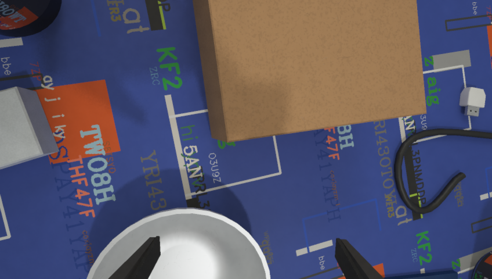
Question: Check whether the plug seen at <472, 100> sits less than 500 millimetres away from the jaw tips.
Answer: Yes

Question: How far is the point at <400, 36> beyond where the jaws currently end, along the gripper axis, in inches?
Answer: 2.4 inches

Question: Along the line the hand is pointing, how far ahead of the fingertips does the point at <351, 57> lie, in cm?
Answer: 5.1 centimetres

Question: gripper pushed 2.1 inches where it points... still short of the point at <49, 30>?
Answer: Yes

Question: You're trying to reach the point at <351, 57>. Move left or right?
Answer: Right

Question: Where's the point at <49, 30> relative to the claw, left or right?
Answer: Left

